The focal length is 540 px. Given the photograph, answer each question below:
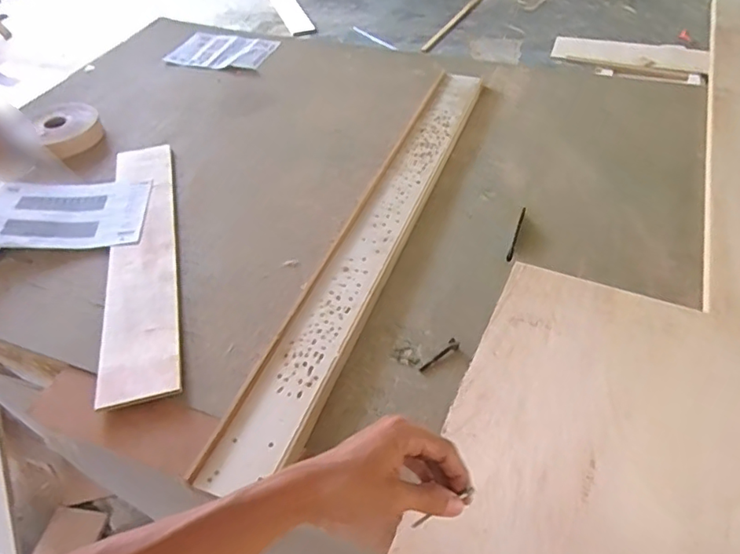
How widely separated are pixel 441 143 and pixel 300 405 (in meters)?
0.680

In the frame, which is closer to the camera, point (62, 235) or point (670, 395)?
point (670, 395)

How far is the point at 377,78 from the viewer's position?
4.539 ft

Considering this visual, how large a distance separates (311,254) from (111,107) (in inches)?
29.80

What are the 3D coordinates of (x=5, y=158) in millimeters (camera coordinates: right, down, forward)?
(-777, -254, 1154)

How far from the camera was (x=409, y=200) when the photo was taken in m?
1.049

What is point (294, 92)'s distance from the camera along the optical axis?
1330 mm

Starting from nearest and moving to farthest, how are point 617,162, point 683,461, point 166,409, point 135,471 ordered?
point 683,461
point 166,409
point 617,162
point 135,471

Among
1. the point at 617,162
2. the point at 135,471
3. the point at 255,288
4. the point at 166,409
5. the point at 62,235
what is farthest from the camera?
the point at 135,471

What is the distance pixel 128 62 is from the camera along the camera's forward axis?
1496 millimetres

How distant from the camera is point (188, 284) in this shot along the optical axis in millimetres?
941

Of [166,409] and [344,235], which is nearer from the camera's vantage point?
[166,409]

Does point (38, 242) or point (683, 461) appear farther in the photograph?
point (38, 242)

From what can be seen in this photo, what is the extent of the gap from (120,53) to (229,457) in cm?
134.3

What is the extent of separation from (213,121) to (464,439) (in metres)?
0.982

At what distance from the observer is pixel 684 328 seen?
73.5 centimetres

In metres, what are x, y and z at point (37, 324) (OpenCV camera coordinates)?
(-0.533, 0.076, 0.868)

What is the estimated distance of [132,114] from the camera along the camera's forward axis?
1321 mm

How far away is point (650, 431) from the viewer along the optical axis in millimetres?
641

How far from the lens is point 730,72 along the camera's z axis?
1.274 metres

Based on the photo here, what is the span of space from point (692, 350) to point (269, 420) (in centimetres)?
56.7

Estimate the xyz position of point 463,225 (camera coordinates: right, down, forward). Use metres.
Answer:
(0.173, -0.096, 1.008)

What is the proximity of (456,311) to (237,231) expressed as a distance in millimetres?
444
